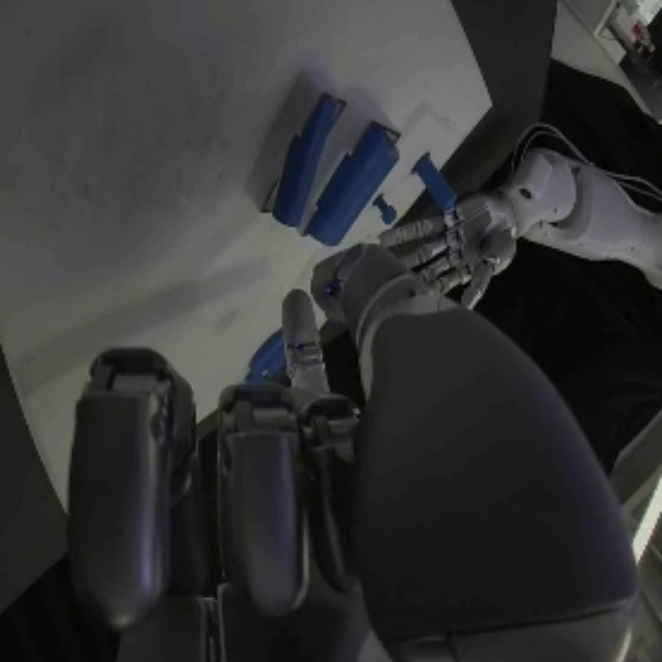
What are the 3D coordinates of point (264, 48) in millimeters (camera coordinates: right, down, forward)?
(-27, -84, 104)

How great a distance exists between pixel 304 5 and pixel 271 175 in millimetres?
77

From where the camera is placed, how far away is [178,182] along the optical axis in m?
0.125

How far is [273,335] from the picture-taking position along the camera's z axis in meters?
0.360

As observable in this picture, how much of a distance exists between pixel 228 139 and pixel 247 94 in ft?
0.060

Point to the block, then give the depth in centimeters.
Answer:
[311,156], 14.6 centimeters

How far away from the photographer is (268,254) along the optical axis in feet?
0.771

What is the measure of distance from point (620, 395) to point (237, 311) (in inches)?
57.95

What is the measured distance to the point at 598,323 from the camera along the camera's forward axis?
1006 millimetres

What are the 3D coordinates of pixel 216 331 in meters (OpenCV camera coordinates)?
(-0.091, -0.001, 0.250)

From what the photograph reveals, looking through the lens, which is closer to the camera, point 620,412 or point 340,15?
point 340,15

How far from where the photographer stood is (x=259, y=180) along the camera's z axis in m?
0.164

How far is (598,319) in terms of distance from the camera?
3.306 feet

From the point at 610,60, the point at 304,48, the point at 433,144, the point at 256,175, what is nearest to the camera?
the point at 304,48

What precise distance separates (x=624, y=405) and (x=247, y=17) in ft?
5.161

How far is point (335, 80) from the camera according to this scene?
143mm

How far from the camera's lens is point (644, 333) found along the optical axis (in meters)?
0.960

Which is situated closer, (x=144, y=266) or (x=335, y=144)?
(x=144, y=266)
